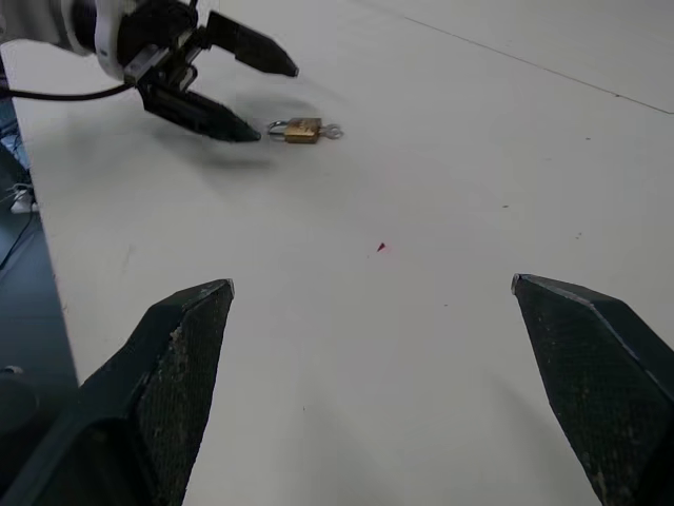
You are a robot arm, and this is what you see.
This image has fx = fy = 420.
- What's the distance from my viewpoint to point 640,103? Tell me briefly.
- Around 277 millimeters.
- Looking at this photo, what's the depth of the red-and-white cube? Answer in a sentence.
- This image doesn't seem to have a red-and-white cube in it.
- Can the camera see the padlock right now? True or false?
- true
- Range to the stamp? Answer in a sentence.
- I can't see the stamp here.
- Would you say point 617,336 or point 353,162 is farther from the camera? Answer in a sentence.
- Point 353,162 is further.
